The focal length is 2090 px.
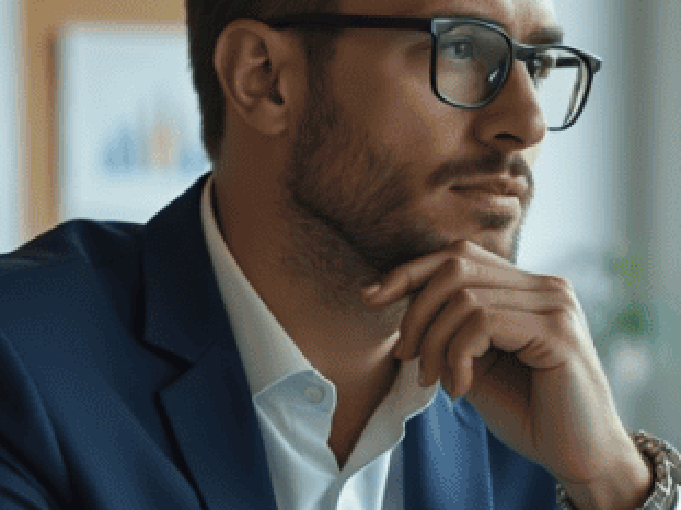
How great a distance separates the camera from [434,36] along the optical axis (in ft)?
5.50

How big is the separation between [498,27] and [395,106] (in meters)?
0.11

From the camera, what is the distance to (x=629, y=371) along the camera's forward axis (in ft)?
19.8

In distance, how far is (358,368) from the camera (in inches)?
70.9

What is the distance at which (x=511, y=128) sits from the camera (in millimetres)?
1677

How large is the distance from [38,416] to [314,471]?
0.31m

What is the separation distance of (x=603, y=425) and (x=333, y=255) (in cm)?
29

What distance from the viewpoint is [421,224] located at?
5.63 feet

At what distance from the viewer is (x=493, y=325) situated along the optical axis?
161 cm

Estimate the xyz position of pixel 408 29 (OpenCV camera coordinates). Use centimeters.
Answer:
(6, -18, 170)

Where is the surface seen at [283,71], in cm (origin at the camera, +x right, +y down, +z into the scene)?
(-5, -16, 182)

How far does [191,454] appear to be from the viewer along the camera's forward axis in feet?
5.09

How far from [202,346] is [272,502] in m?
0.14

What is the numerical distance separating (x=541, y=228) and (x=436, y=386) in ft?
14.2

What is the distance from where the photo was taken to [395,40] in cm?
171

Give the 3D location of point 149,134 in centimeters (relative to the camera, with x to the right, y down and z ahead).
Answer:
(-51, -32, 565)

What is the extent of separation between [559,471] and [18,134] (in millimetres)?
4056

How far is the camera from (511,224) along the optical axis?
173 centimetres
